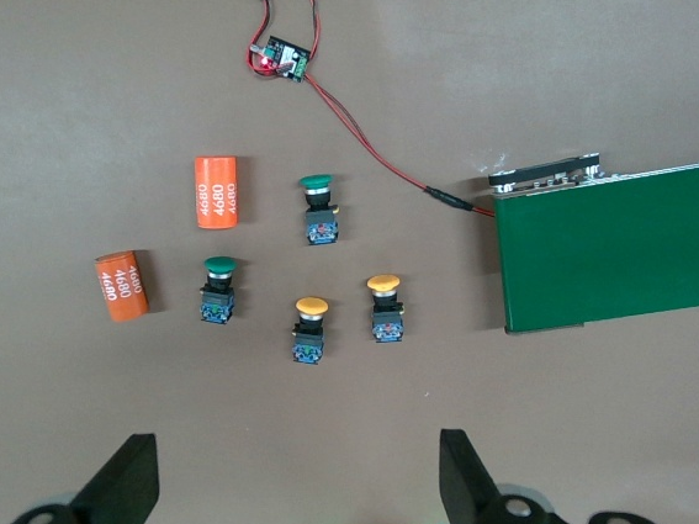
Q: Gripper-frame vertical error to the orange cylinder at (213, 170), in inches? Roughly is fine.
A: 5 in up
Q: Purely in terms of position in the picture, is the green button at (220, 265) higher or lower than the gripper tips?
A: Higher
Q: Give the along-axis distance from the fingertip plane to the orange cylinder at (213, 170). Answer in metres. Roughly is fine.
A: 0.38 m
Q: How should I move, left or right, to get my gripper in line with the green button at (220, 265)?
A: Left
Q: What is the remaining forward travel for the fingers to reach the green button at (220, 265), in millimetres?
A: 416 mm
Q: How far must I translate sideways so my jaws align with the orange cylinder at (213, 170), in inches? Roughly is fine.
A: 5 in to the left
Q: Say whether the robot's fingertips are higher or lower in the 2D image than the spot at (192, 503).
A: Higher
